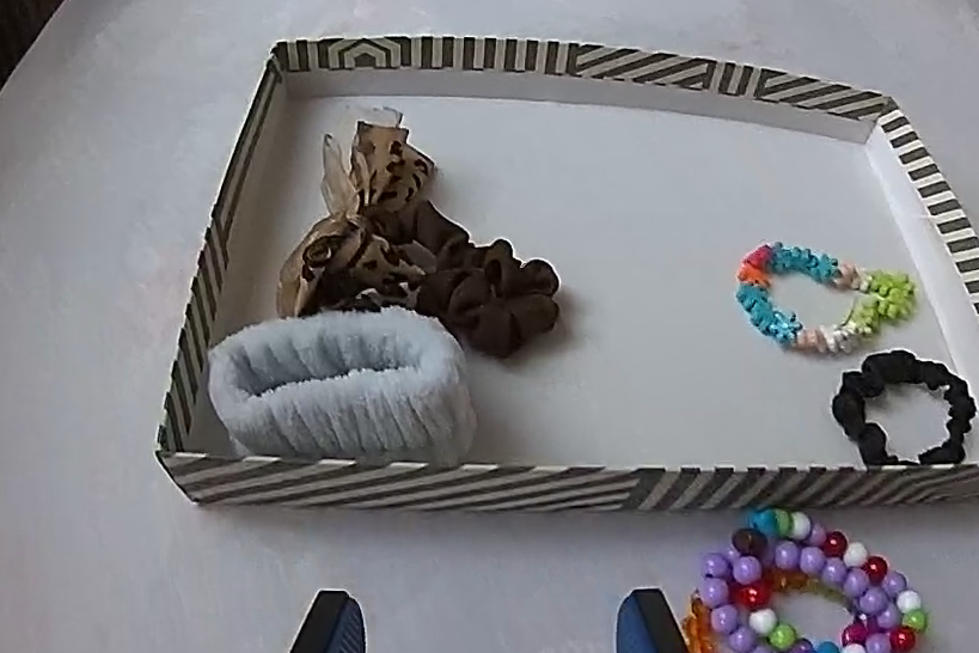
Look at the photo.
1. Someone named the side of the black scrunchie seen at column 881, row 371 that the white fluffy scrunchie seen at column 343, row 382 is on and got it right. Which side did they name, left or right?
Left.
2. Which way, right or left, should the view swing so the shot moves off the black scrunchie seen at column 881, row 371 and onto the white fluffy scrunchie seen at column 343, row 382?
Left.
